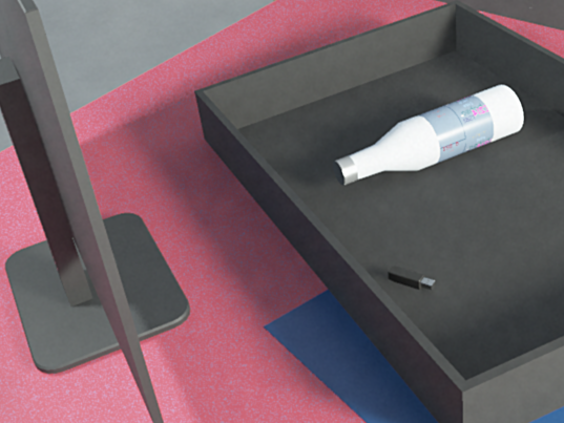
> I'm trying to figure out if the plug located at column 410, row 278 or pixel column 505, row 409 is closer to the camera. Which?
pixel column 505, row 409
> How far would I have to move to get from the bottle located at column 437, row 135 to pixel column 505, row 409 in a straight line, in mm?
392
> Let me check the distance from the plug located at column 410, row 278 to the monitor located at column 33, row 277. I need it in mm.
419
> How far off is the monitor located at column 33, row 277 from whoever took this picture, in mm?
1015
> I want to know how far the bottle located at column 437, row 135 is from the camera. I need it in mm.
1064
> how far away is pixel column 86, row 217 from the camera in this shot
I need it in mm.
627
